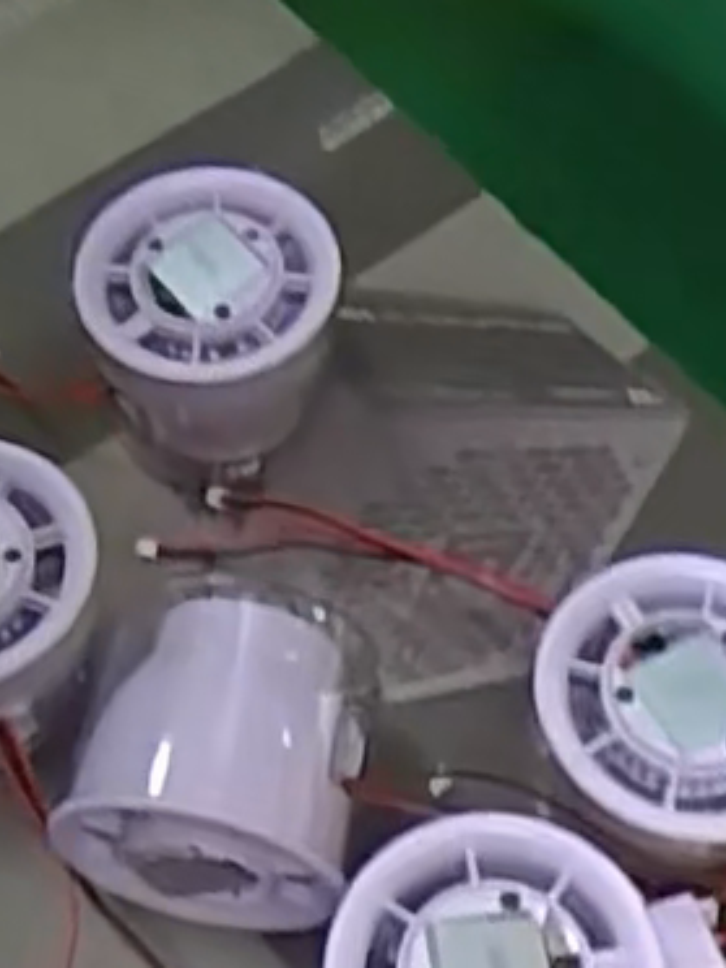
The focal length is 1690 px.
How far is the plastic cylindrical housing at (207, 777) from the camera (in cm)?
33.8
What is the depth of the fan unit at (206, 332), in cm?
39.9
